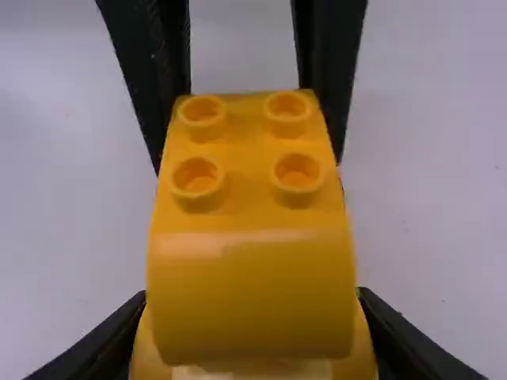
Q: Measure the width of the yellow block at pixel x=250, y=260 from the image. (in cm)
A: About 3 cm across.
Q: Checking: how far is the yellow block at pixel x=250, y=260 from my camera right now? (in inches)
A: Roughly 2 in.
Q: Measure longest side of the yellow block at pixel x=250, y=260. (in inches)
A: Roughly 2 in at its longest.
